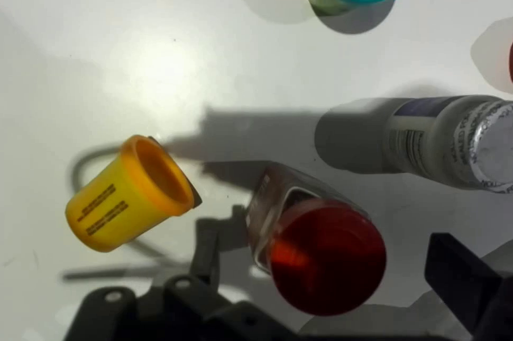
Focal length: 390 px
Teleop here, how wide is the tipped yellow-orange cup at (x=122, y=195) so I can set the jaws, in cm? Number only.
4.0
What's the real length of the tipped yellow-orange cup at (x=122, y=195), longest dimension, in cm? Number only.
6.9
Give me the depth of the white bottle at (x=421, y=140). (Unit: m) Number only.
0.195
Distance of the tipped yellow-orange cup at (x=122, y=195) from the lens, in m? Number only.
0.195
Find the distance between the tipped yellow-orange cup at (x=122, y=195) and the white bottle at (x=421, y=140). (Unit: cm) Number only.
15.3
